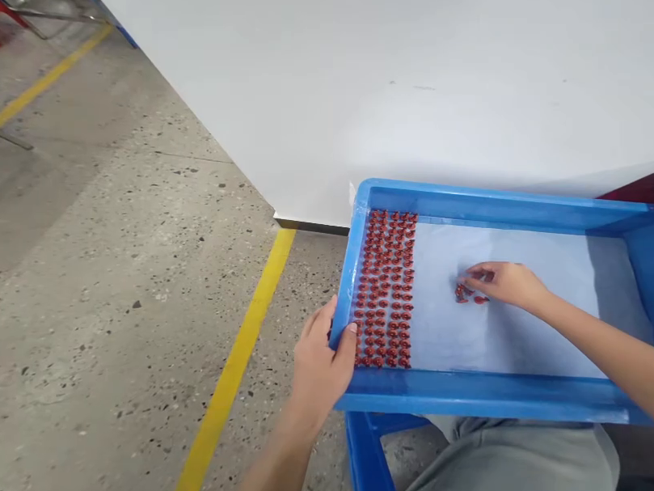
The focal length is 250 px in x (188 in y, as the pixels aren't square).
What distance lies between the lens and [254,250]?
109.4 centimetres

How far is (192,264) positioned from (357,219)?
95.5 cm

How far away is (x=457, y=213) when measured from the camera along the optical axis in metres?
0.467

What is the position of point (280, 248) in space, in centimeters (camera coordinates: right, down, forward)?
(-17.5, 1.6, 107.1)

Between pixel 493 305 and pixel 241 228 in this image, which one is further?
pixel 241 228

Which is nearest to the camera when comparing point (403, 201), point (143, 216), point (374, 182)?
point (374, 182)

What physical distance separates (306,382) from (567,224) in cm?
62.3

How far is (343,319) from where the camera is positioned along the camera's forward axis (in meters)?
0.346

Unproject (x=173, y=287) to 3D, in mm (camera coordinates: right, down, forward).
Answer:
(-578, 212, 1134)

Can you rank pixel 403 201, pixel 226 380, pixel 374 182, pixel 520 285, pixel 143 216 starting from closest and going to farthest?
pixel 520 285
pixel 374 182
pixel 403 201
pixel 226 380
pixel 143 216

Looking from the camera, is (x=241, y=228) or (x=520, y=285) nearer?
(x=520, y=285)

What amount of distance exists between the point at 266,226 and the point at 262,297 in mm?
374

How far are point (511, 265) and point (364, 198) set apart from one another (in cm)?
27.0

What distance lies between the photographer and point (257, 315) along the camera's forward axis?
40.06 inches

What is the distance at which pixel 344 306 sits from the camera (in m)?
0.349

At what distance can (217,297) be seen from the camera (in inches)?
42.22

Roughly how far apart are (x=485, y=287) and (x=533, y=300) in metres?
0.072

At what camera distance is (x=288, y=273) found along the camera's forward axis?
40.87 inches

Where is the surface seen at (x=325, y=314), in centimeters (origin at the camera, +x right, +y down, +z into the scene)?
(0.1, 11.7, 34.0)

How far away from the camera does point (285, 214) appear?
3.167ft

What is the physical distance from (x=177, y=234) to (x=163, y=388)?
0.739 m

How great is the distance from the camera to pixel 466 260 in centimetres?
45.8

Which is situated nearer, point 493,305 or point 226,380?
point 493,305
